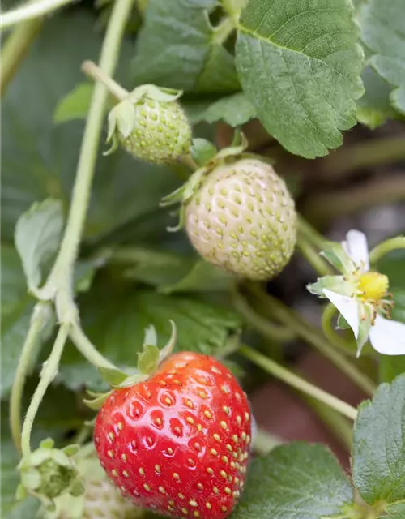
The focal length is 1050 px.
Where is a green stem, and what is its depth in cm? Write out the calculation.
Position in the image: (24, 367)
Edges: (16, 447), (42, 302)
Size in pixels = √((42 − 16)² + (447 − 302)²) = 147 px
Physical size ≈ 3.0 cm
Depth = focal length × physical size / size in pixels = 1050 × 3.0 / 147 = 21.4 cm
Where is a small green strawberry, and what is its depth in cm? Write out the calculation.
Position in the image: (146, 120)
Edges: (82, 65), (186, 154)
Size in pixels = √((186 − 82)² + (154 − 65)²) = 137 px
Physical size ≈ 2.8 cm
Depth = focal length × physical size / size in pixels = 1050 × 2.8 / 137 = 21.5 cm
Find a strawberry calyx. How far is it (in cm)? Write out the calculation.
Position in the image: (206, 167)
Edges: (168, 229), (238, 129)
Size in pixels = √((238 − 168)² + (229 − 129)²) = 122 px
Physical size ≈ 2.6 cm
Depth = focal length × physical size / size in pixels = 1050 × 2.6 / 122 = 22.4 cm
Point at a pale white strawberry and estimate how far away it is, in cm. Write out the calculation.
Position in the image: (244, 220)
Edges: (219, 166), (270, 278)
Size in pixels = √((270 − 219)² + (278 − 166)²) = 123 px
Physical size ≈ 2.5 cm
Depth = focal length × physical size / size in pixels = 1050 × 2.5 / 123 = 21.3 cm
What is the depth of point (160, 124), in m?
0.211
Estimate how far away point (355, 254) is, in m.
0.226
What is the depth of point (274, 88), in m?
0.213
